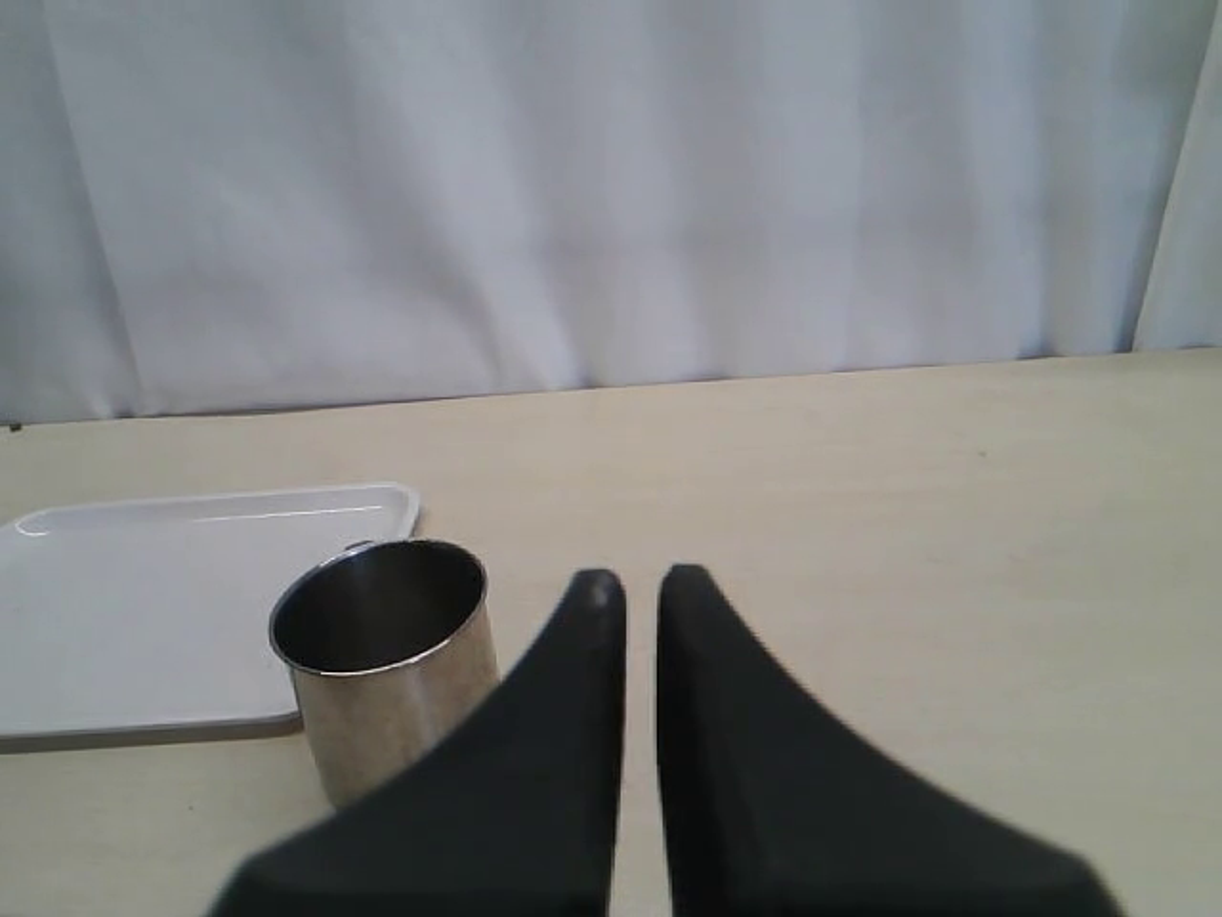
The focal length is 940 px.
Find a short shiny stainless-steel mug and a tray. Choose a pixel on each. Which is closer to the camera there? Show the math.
Short shiny stainless-steel mug: at (384, 635), depth ~ 40.9 cm
Tray: at (138, 602), depth ~ 51.6 cm
Comparison: 40.9 < 51.6
Answer: short shiny stainless-steel mug
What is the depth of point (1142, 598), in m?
0.446
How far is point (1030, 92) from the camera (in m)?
0.616
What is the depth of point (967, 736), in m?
0.378
